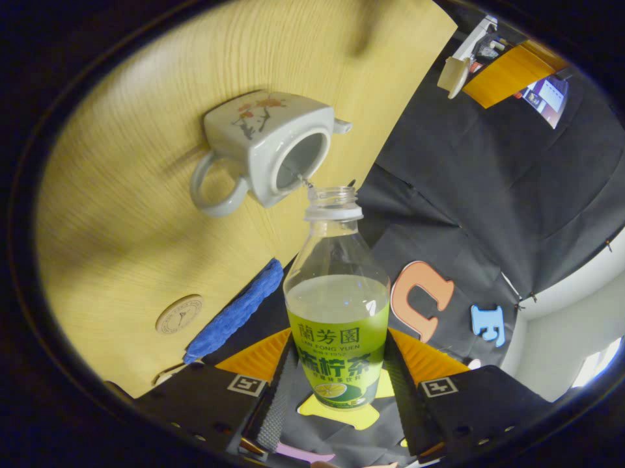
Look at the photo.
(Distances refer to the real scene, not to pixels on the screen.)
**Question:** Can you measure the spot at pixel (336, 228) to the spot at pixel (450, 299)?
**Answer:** 96.4 cm

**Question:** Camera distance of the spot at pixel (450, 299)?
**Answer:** 76.0 cm

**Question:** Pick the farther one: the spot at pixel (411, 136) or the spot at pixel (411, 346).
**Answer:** the spot at pixel (411, 136)

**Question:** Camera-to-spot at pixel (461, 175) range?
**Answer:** 77.0 cm

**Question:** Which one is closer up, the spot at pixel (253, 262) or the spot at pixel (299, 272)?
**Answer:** the spot at pixel (299, 272)

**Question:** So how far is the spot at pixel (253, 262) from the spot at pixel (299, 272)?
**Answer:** 32.2 cm

